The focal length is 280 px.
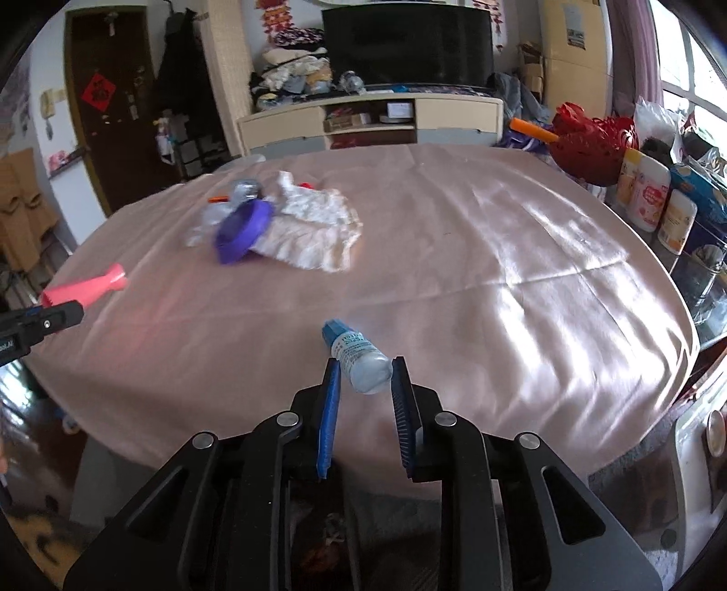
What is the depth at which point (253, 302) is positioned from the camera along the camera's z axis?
200 mm

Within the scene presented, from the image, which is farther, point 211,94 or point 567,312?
point 211,94

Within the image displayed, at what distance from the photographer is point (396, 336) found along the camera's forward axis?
164mm

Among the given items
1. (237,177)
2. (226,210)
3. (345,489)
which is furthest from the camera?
(237,177)

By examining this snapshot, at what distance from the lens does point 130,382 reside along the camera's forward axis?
0.499 ft

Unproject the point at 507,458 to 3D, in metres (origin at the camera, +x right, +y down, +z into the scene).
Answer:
(0.043, 0.047, 0.066)

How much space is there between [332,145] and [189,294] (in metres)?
1.548

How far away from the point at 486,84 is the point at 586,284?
1.925 m

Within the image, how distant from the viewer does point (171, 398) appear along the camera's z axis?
0.473 feet

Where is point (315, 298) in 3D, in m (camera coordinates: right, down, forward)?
(-0.034, -0.001, 0.196)

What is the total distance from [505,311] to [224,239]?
0.243 metres

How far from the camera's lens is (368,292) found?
0.639 ft

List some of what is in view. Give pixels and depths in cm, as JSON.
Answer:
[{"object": "small bottle", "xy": [358, 354], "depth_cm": 12.0}]

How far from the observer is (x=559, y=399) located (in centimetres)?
12.1

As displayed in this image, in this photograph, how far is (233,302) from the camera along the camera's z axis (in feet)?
0.667

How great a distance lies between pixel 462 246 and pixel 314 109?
4.807 ft

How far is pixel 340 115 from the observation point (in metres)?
1.332

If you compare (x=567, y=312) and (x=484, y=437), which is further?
(x=567, y=312)
